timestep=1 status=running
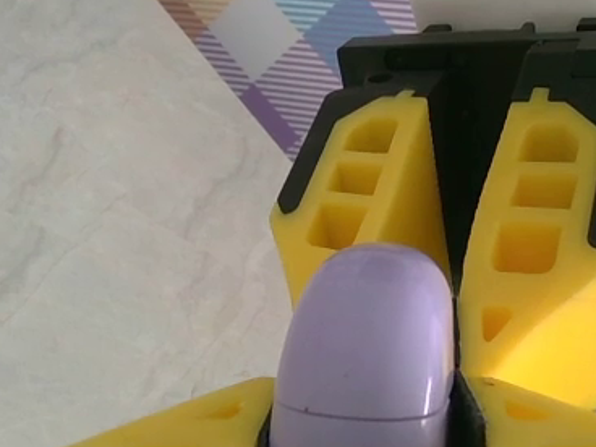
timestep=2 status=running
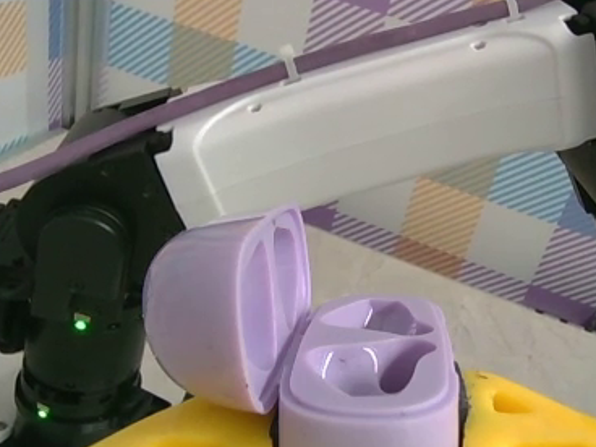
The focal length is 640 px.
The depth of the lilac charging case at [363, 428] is 2.5 inches.
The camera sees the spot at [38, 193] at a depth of 10.3 inches.
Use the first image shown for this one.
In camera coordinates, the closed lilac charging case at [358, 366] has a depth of 2.7 inches.
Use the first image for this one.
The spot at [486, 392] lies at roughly 3.2 inches from the camera.
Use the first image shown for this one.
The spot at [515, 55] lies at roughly 5.5 inches from the camera.
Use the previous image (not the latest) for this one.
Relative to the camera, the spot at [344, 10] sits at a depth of 27.6 inches.
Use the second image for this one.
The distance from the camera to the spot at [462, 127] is 10.0 inches.
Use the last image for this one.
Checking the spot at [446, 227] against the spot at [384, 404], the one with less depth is the spot at [384, 404].
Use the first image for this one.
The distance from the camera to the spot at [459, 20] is 6.2 inches.
